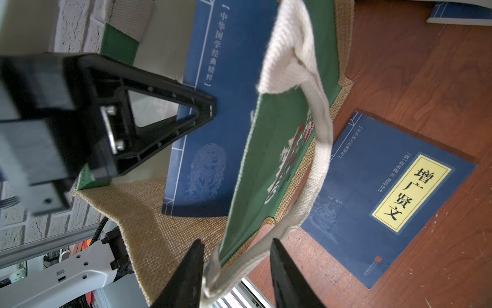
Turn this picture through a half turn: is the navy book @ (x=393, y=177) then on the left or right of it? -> left
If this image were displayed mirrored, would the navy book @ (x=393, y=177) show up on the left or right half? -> left
